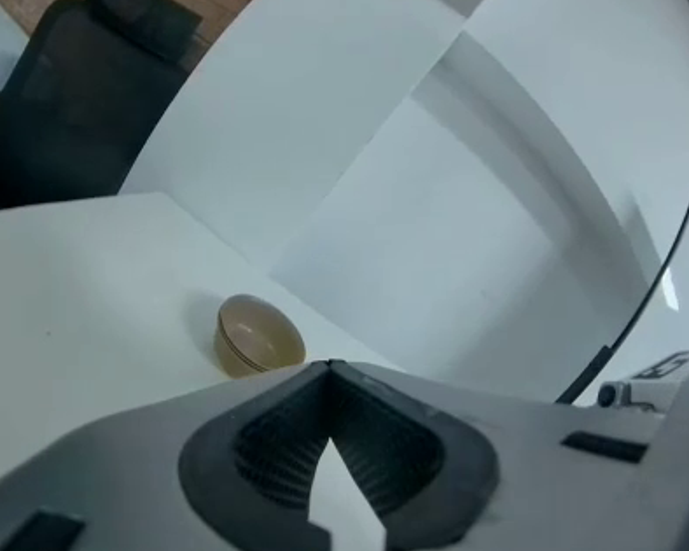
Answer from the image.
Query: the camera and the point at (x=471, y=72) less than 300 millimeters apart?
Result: no
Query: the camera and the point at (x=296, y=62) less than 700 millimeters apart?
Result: yes
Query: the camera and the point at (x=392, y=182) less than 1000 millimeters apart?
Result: yes
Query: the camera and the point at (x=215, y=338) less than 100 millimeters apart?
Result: no
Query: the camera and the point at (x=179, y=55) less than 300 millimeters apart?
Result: no
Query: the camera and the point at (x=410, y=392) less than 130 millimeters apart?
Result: yes
